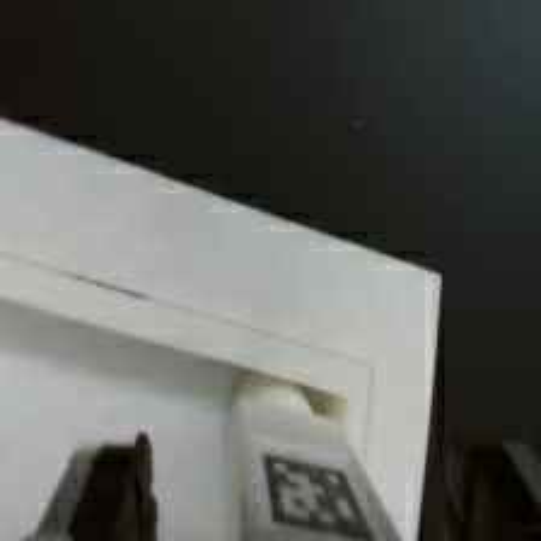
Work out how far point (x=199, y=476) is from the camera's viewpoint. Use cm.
13.8cm.
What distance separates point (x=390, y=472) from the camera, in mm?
122mm.
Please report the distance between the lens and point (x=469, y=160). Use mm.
154mm.
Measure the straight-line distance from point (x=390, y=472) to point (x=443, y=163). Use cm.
7.3cm.
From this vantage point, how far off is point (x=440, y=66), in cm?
15.1cm.
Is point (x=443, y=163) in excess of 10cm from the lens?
Yes.
